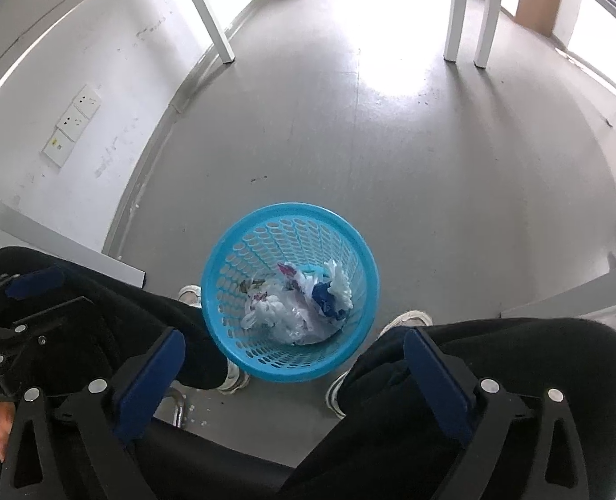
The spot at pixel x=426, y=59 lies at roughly 870 millimeters from the camera.
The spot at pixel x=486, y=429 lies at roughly 49 millimeters from the camera.
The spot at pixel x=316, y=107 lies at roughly 831 millimeters from the camera.
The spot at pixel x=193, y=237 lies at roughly 724 millimeters from the camera.
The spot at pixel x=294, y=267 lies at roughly 563 millimeters from the camera.
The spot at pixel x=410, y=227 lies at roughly 643 millimeters from the camera.
